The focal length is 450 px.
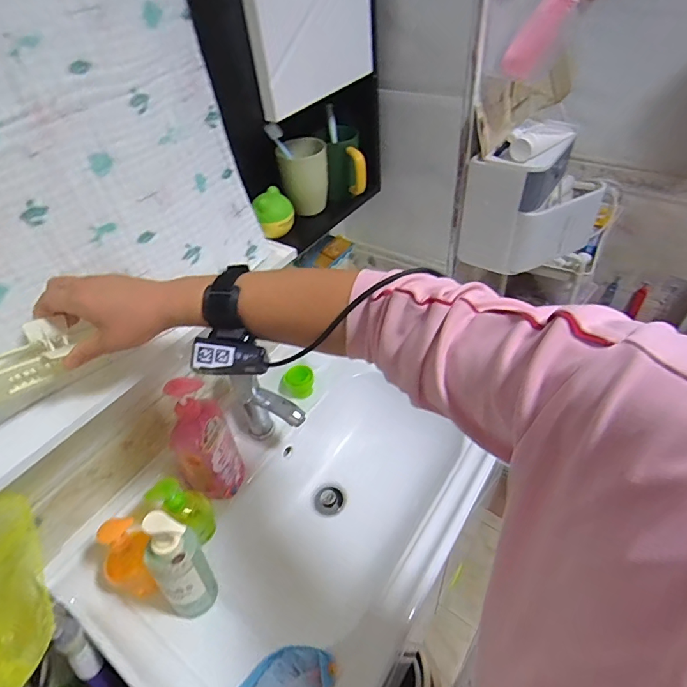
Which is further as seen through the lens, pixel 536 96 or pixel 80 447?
pixel 536 96

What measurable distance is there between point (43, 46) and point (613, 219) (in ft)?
4.229

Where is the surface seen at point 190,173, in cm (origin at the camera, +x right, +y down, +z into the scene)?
(-19.2, -21.3, 56.1)

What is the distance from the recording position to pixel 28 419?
0.502 metres

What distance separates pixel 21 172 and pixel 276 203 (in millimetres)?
336

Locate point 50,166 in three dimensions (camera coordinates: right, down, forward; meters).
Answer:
(-0.293, -0.177, 0.447)

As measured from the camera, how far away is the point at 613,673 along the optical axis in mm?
216

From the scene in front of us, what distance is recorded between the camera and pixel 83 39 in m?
0.423

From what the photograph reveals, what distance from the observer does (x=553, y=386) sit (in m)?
0.254

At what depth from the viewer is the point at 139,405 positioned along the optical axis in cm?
71.8

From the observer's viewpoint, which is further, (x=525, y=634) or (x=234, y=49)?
(x=234, y=49)

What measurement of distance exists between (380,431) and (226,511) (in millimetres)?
341

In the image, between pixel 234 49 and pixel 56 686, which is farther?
pixel 56 686

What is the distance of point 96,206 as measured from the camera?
0.486 meters

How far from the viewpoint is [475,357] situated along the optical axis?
309mm

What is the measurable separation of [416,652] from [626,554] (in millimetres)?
1021

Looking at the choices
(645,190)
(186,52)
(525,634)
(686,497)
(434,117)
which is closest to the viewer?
(686,497)

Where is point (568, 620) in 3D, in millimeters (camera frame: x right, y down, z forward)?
(122, 151, 243)

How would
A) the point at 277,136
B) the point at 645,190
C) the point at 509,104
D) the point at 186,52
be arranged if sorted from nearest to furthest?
the point at 186,52 < the point at 277,136 < the point at 509,104 < the point at 645,190

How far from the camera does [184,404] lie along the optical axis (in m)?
0.654

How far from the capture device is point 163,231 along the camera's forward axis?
0.546m

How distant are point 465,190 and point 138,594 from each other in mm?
828
